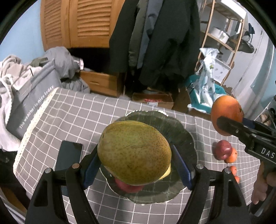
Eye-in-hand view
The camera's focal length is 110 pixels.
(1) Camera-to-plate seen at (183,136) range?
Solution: Approx. 0.27 metres.
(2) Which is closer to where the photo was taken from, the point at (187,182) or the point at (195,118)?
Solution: The point at (187,182).
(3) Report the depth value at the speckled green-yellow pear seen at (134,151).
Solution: Approx. 0.07 metres.
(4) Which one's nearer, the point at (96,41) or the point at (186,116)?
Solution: The point at (186,116).
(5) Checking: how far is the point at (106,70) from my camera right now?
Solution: Approx. 0.74 metres.
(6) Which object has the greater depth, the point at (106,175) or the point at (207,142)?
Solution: The point at (207,142).
